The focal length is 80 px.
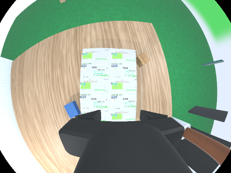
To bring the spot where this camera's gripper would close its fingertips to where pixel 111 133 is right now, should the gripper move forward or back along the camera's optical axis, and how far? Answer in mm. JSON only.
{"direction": "back", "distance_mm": 94}

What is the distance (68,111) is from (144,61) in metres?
0.27

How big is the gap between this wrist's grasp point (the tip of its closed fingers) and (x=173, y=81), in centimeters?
146.7

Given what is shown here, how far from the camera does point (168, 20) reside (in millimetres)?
1235

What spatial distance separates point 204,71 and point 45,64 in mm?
3078

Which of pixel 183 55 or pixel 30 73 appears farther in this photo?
pixel 183 55

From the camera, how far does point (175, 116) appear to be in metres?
1.19

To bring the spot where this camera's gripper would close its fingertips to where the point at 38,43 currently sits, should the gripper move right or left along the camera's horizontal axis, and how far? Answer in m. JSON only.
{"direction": "left", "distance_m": 0.343}

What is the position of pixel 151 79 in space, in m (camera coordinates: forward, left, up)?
(0.253, -0.120, 0.022)

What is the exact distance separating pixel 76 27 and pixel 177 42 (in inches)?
75.28

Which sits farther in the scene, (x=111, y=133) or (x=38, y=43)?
(x=38, y=43)

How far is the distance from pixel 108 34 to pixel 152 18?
1.77 m

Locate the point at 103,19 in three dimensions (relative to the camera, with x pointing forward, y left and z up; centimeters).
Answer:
(107.6, 21.5, 117.1)

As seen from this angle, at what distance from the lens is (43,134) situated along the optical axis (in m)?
0.21

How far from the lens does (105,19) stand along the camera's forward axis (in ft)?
3.54

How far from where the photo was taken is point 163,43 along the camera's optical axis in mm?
1181

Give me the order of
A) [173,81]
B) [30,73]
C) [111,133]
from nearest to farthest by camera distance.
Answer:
1. [111,133]
2. [30,73]
3. [173,81]

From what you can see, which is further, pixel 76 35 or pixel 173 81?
pixel 173 81

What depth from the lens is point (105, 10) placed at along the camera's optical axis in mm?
1083

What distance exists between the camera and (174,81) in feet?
3.89

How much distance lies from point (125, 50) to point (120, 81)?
3.51 inches

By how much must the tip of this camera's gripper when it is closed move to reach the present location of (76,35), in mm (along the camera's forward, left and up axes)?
(96, 146, 230)

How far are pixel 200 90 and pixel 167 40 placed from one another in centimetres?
157.1

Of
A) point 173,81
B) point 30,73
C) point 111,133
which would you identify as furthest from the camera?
point 173,81

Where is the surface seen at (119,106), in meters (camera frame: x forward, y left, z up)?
(0.210, -0.010, -0.053)

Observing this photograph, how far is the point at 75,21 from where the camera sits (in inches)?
40.37

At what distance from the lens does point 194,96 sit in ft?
4.14
